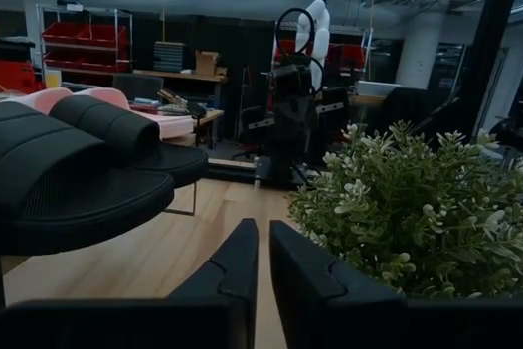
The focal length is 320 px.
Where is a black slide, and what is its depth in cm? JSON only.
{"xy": [123, 128], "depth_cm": 26.6}
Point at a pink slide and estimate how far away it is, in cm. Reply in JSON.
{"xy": [176, 125], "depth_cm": 44.5}
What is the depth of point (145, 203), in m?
0.202
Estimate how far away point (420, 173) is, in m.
0.218
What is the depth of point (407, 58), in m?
4.272
